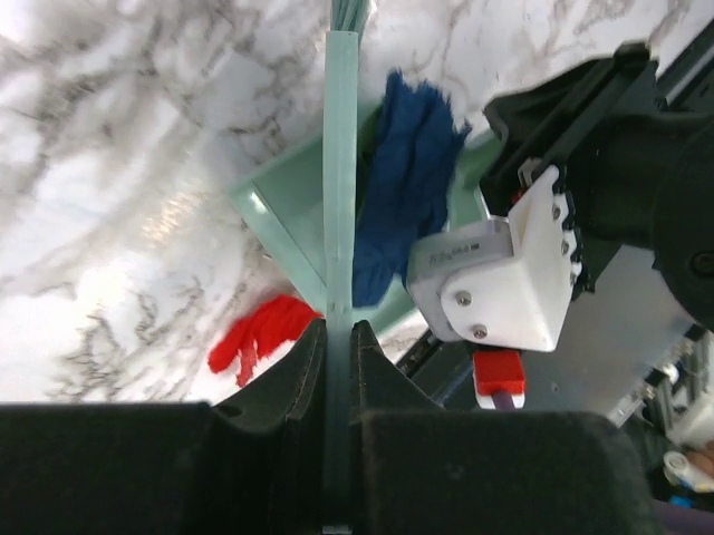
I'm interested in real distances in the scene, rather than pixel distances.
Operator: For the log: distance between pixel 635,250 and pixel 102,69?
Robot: Approximately 58.1cm.
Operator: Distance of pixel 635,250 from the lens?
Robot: 54.3cm or so.
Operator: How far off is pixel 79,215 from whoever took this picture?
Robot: Roughly 21.8cm.
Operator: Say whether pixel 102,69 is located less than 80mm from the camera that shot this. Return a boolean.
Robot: false
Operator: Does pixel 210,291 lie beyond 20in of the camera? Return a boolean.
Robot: false
